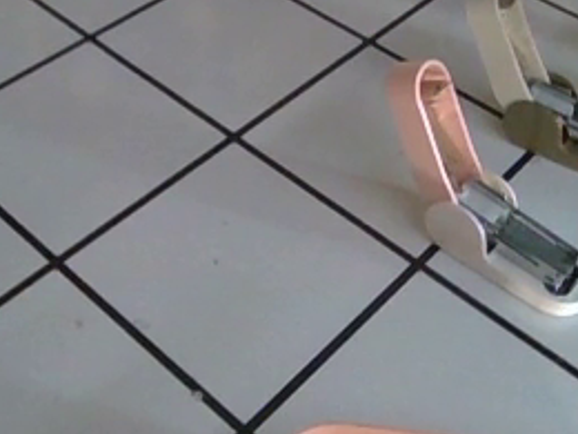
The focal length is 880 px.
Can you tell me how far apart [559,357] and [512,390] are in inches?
0.97

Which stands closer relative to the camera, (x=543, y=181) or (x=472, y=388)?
(x=472, y=388)

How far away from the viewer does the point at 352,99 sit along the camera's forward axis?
41.5 centimetres

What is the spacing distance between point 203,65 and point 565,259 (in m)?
0.190

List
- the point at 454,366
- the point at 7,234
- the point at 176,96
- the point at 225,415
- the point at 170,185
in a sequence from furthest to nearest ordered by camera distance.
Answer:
the point at 176,96 > the point at 170,185 > the point at 7,234 > the point at 454,366 > the point at 225,415

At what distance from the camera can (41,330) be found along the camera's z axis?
318 millimetres

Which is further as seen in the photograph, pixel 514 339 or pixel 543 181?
pixel 543 181

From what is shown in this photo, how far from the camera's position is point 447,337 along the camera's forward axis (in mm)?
332

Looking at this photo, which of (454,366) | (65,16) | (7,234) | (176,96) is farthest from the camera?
(65,16)

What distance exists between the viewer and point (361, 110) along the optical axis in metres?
0.410

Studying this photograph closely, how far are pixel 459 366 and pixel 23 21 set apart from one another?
0.891 feet

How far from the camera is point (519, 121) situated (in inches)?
15.58

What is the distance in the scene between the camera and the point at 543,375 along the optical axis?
325 millimetres

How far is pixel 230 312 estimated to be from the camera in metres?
0.331

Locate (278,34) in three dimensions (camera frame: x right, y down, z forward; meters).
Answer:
(-0.005, -0.093, 0.444)

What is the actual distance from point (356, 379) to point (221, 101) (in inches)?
6.02

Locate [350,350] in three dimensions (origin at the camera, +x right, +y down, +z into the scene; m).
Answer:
(0.022, 0.048, 0.324)

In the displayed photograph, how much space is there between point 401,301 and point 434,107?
74mm

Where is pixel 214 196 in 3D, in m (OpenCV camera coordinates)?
(-0.031, -0.009, 0.368)

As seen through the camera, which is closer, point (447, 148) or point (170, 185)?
point (447, 148)

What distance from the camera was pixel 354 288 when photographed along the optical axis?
1.124 ft

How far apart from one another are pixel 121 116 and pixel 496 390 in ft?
0.649

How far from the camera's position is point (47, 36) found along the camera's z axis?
0.428 metres
